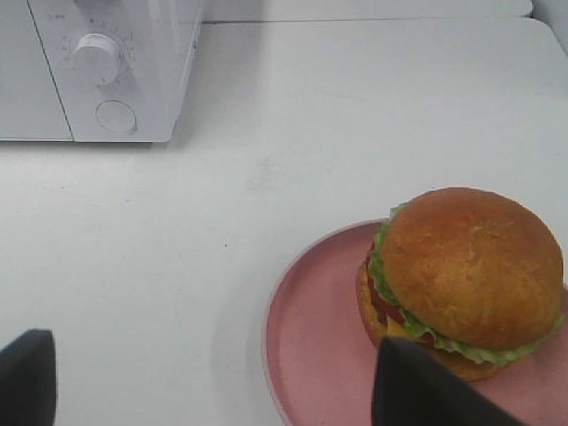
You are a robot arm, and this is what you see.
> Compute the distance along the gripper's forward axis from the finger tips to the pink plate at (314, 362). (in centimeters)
22.1
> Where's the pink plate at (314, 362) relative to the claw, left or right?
right
